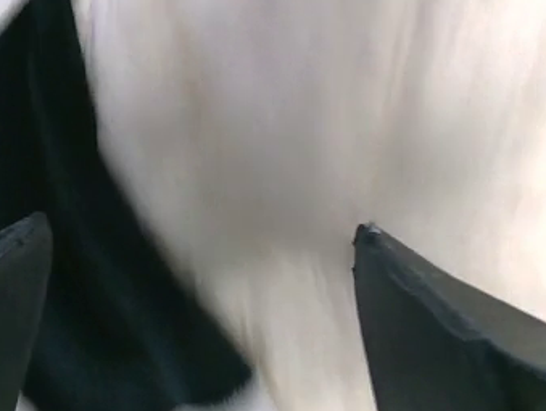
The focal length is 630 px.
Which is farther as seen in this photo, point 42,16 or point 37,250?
point 42,16

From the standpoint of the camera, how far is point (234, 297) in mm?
210

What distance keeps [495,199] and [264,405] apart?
100 millimetres

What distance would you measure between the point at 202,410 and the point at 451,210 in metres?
0.100

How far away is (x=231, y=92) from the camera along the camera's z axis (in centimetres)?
19.1

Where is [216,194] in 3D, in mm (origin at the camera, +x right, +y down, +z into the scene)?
(-18, -4, 204)

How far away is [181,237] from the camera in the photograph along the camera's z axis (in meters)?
0.209

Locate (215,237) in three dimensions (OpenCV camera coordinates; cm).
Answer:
(-1.9, 1.0, 20.7)

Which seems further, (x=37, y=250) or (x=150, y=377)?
(x=150, y=377)

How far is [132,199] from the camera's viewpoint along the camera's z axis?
207 millimetres

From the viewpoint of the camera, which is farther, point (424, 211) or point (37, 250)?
point (424, 211)

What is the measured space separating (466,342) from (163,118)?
138mm

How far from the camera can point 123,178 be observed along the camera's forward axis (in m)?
0.206

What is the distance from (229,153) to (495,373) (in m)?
0.133

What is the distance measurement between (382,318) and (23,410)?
12.6 cm

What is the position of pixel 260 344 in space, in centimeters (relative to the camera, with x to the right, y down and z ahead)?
(-0.5, 4.5, 21.1)

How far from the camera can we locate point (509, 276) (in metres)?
0.173

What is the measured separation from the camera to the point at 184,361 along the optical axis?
20.2 cm

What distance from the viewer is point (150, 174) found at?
206 millimetres

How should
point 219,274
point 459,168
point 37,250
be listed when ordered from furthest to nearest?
point 219,274
point 459,168
point 37,250

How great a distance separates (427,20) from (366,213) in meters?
0.058

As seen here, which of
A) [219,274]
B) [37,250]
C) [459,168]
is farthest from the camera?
[219,274]

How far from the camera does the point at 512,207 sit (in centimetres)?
16.9
